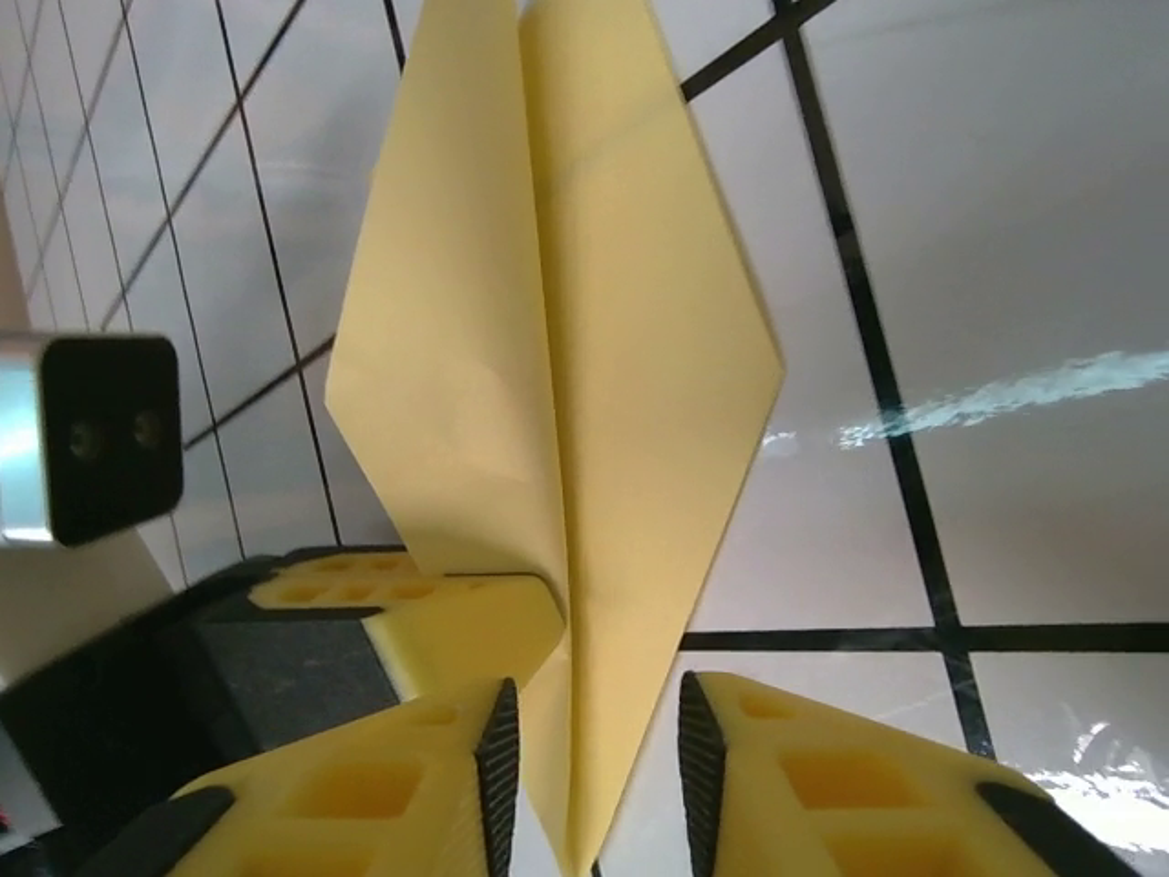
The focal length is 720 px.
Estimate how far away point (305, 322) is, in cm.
24.8
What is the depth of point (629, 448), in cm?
15.1
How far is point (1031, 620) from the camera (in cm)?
10.1
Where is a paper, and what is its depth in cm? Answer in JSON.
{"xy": [654, 360], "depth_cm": 14.3}
